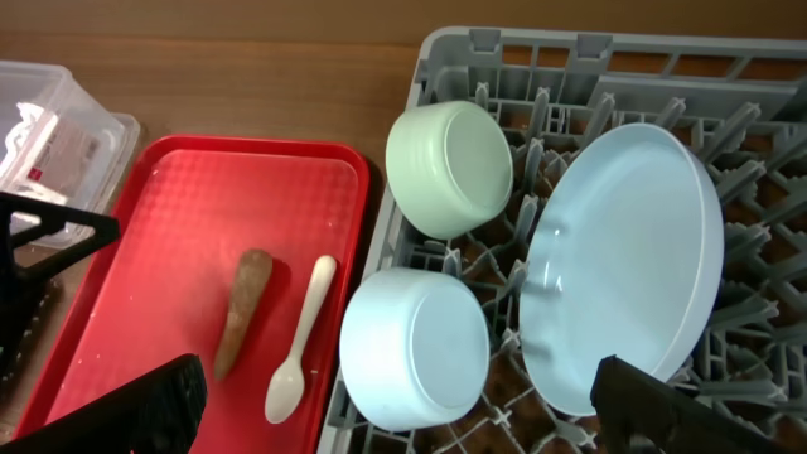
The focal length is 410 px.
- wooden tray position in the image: Not in view.
